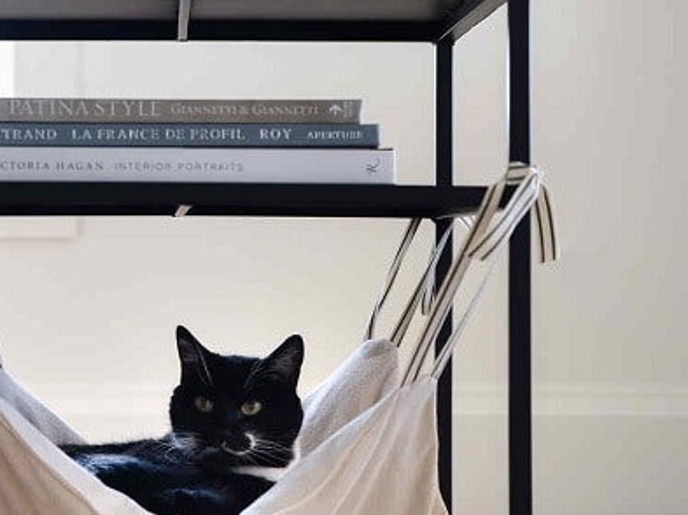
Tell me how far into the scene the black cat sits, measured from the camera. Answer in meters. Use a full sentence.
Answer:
Measured from the camera, the black cat is 1.60 m away.
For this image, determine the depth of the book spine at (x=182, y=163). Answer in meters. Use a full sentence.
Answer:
The camera is separated from the book spine at (x=182, y=163) by 1.40 m.
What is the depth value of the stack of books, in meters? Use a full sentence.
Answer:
The distance between the lens and the stack of books is 1.40 m.
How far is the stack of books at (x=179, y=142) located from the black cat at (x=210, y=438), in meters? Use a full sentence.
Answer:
Measured point to point, the stack of books at (x=179, y=142) and the black cat at (x=210, y=438) are 0.29 m apart.
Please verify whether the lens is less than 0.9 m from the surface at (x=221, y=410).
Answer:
No.
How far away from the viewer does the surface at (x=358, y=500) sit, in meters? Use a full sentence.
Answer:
The surface at (x=358, y=500) has a depth from the camera of 1.38 m.
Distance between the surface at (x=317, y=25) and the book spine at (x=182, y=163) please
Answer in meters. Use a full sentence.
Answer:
Going straight from the surface at (x=317, y=25) to the book spine at (x=182, y=163) covers 0.24 m.
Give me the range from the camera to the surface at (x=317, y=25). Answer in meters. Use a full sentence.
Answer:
The camera sees the surface at (x=317, y=25) at a depth of 1.58 m.
